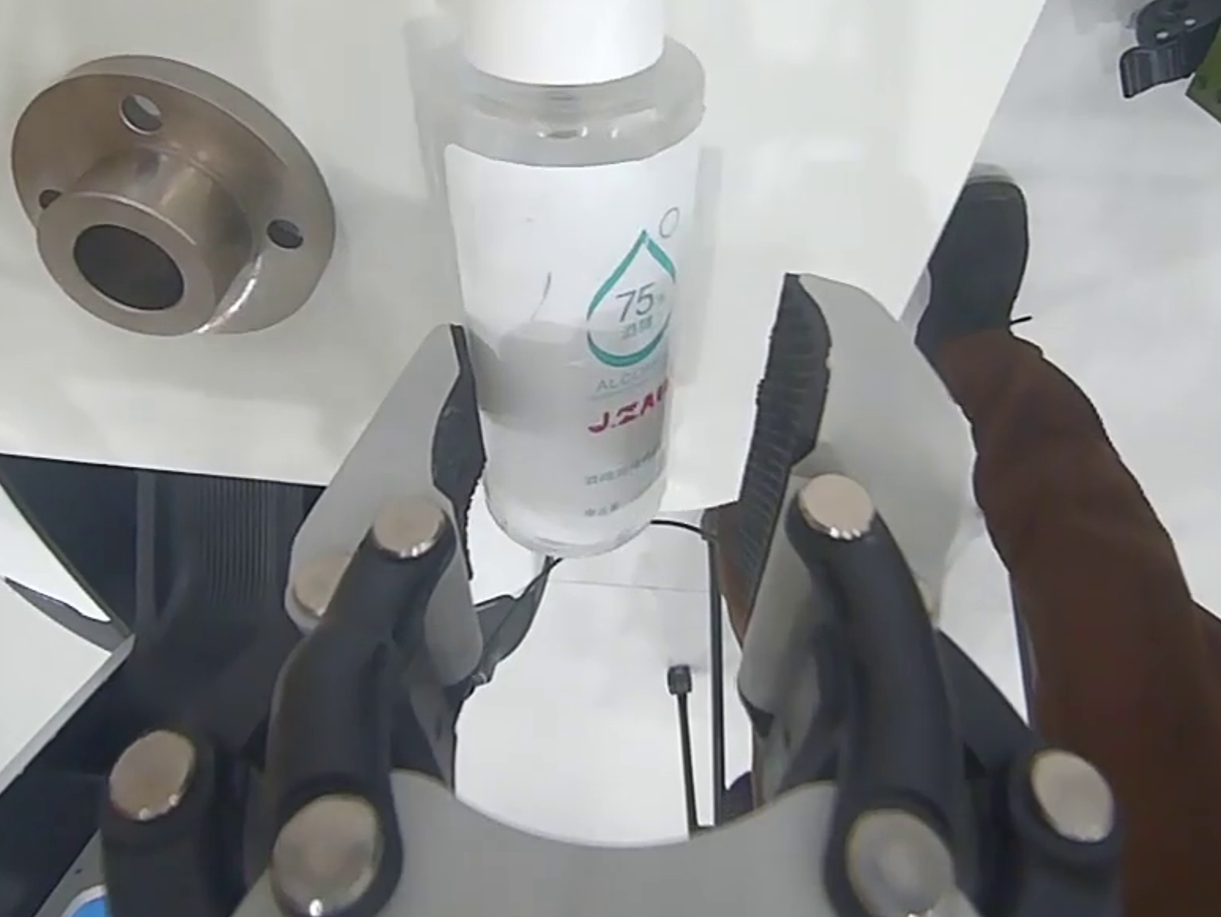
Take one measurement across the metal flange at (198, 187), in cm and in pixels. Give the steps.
Physical span ~ 4.6 cm
Edge pixels: (38, 248), (302, 148)
Span in the image = sqrt((302 - 38)**2 + (248 - 148)**2) = 282 px
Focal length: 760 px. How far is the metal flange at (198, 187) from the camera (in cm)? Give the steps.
Distance from the camera = focal length * physical span / span in the image = 760 * 4.6 / 282 = 12.4 cm
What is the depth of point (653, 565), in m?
1.29
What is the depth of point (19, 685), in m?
1.63
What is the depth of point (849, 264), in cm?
14.8
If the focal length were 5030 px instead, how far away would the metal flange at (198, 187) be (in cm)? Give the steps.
Distance from the camera = focal length * physical span / span in the image = 5030 * 4.6 / 282 = 82.0 cm
